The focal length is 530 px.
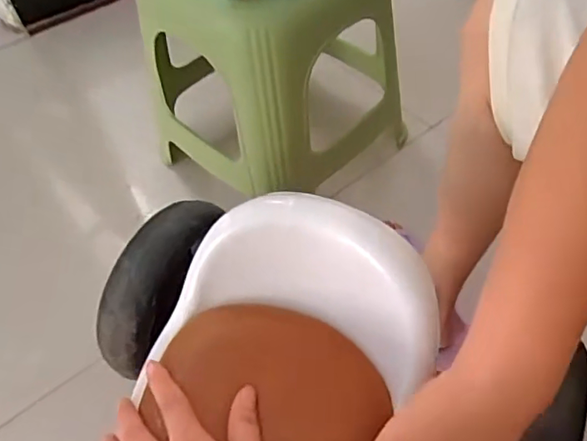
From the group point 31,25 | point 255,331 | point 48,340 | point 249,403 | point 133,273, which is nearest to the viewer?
point 249,403

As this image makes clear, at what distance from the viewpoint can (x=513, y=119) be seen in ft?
1.294

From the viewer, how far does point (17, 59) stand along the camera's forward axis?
4.107 ft

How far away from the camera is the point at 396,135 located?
35.12 inches

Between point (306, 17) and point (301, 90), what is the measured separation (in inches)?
3.99

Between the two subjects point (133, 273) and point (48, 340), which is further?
point (48, 340)

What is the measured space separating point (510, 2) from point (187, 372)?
348 mm

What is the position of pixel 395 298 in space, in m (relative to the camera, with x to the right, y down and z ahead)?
(0.069, 0.051, 0.355)

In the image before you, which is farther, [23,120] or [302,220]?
[23,120]

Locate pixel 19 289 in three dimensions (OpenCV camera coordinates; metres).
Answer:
(-0.441, 0.110, 0.920)

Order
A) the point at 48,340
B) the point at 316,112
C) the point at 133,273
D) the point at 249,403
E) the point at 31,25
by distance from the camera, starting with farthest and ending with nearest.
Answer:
the point at 31,25 → the point at 316,112 → the point at 48,340 → the point at 133,273 → the point at 249,403

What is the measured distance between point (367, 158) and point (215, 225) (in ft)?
1.742

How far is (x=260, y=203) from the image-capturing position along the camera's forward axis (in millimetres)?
394

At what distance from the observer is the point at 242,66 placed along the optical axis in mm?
646

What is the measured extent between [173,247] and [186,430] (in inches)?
10.42

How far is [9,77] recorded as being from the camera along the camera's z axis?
1283 mm

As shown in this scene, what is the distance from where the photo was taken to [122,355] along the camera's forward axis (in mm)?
586

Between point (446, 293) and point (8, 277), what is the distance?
0.712m

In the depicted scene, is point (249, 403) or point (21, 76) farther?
point (21, 76)

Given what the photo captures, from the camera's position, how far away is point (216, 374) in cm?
38.9

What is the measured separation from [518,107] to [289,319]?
0.238 m

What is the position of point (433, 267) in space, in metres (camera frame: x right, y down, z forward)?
(0.163, 0.053, 0.607)

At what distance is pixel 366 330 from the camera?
38.4 centimetres
